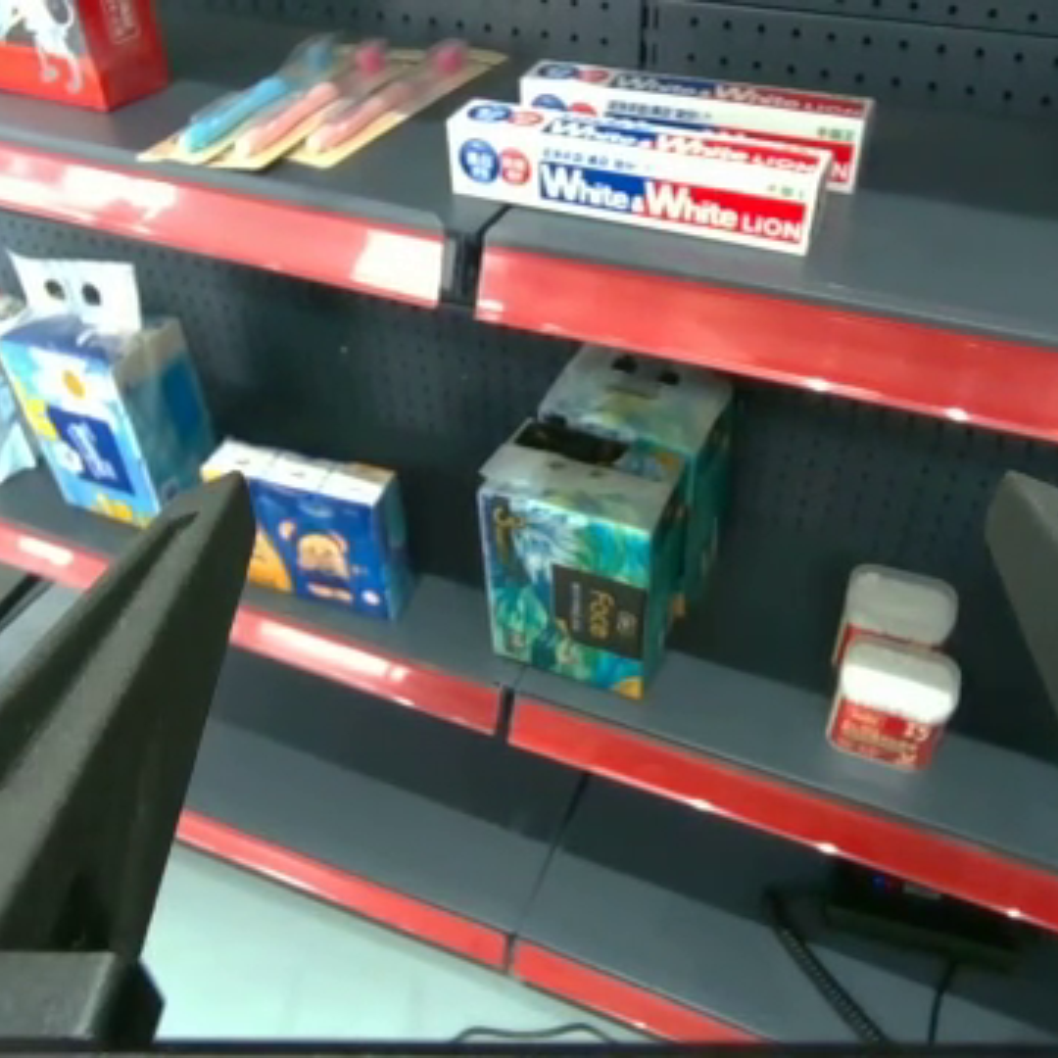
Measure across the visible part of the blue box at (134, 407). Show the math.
True size ≈ 14.0 cm
Edge pixels: (40, 437), (198, 388)
Size in pixels = √((198 - 40)² + (437 - 388)²) = 165 px
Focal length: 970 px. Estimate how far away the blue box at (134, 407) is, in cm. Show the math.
Distance = focal length × true size / size in pixels = 970 × 14.0 / 165 = 82.3 cm
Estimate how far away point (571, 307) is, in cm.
50.5
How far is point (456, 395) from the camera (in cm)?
89.3
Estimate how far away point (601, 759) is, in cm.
75.5
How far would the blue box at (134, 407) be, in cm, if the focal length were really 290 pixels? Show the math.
Distance = focal length × true size / size in pixels = 290 × 14.0 / 165 = 24.6 cm
